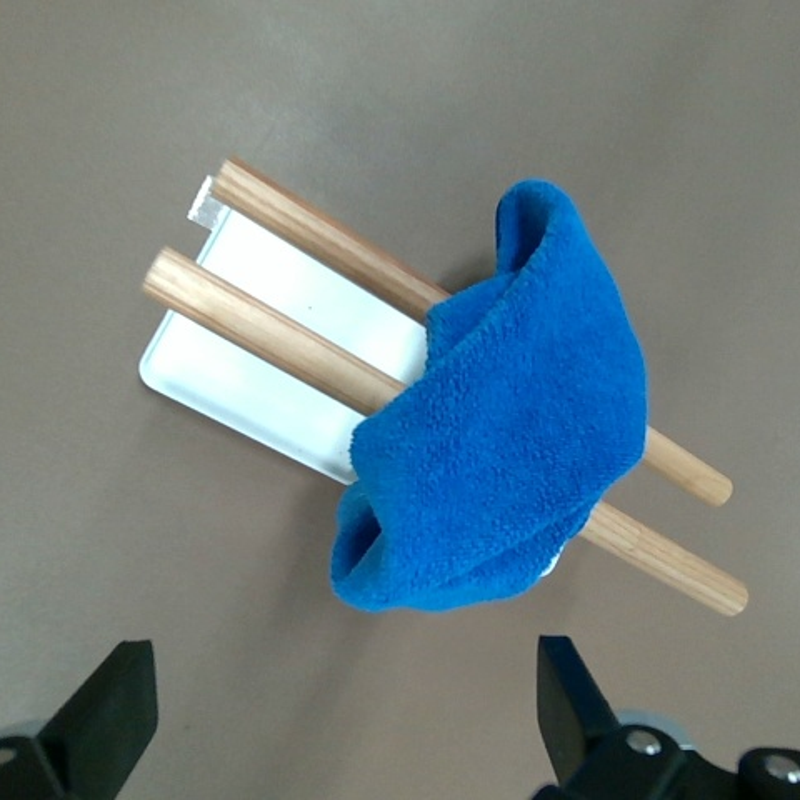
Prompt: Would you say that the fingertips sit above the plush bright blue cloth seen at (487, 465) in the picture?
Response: No.

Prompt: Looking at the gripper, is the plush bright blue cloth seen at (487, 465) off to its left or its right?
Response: Right, as far as I can tell.

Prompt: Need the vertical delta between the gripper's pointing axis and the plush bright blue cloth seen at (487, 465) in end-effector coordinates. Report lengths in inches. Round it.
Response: That's 2 inches up, gripper frame.

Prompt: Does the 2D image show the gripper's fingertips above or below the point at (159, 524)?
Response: In the 2D image, the gripper's fingertips are below the point at (159, 524).

